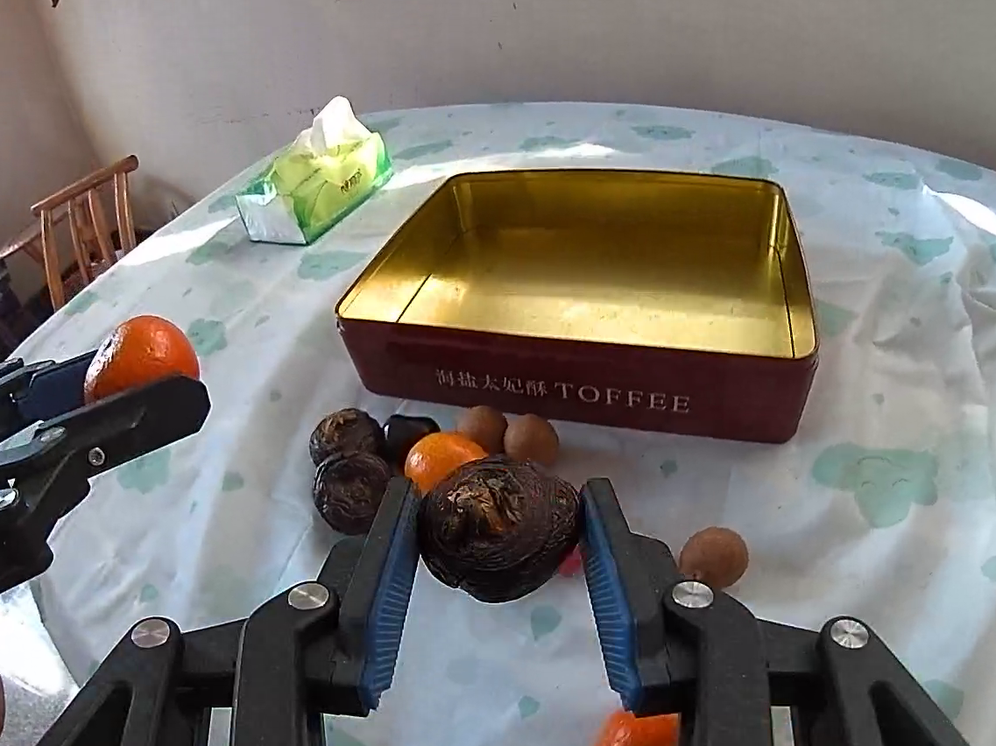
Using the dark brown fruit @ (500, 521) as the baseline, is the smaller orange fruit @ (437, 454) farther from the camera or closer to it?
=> Farther.
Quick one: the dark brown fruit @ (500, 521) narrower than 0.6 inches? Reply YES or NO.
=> NO.
